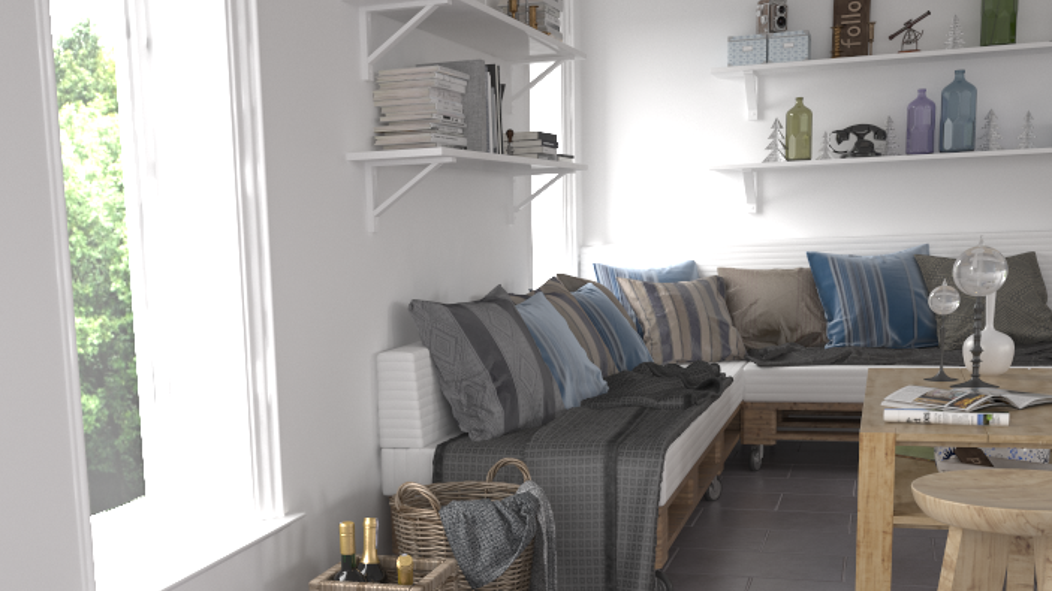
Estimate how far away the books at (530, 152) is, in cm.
473.7
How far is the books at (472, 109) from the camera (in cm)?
395.8
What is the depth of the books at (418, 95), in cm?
381.2
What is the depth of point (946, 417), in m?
3.542
